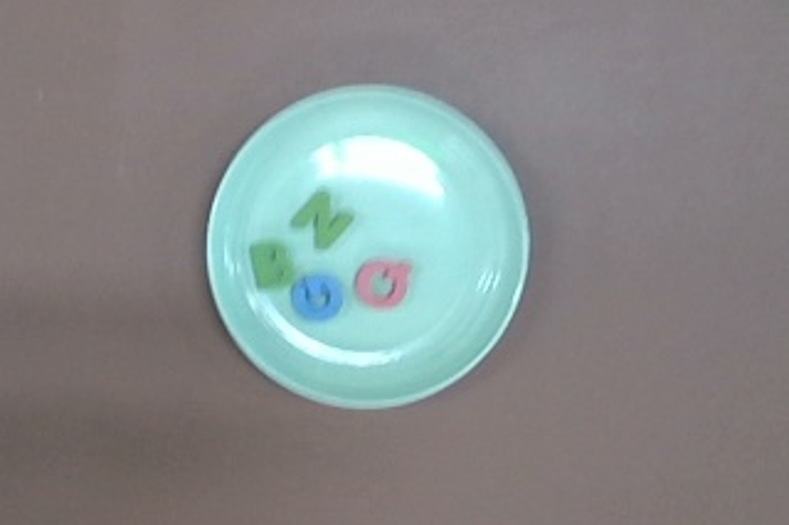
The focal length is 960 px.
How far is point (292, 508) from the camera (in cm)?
63.1
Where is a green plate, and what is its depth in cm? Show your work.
Location: (368, 247)
Edges: (205, 247), (531, 247)
Size in the image = 531 − 205 = 326 px
Physical size ≈ 20.2 cm
Distance from the camera = focal length × physical size ÷ size in the image = 960 × 20.2 ÷ 326 = 59.5 cm
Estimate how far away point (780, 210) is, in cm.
60.0
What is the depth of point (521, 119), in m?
0.601
